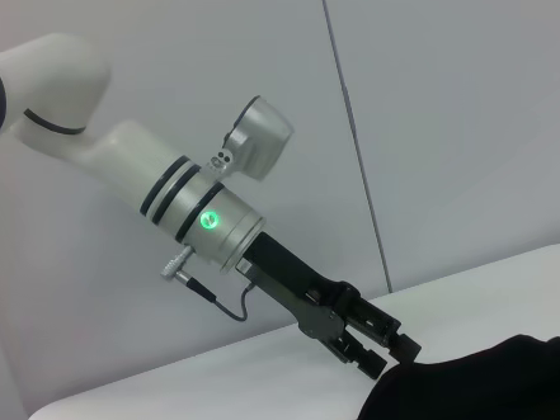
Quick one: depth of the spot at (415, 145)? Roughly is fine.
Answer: 80 cm
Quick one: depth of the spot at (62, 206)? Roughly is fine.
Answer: 75 cm
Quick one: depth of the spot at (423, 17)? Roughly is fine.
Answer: 77 cm
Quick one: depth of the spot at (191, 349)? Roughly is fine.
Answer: 80 cm
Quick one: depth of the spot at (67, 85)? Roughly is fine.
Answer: 58 cm
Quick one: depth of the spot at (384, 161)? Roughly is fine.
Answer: 80 cm
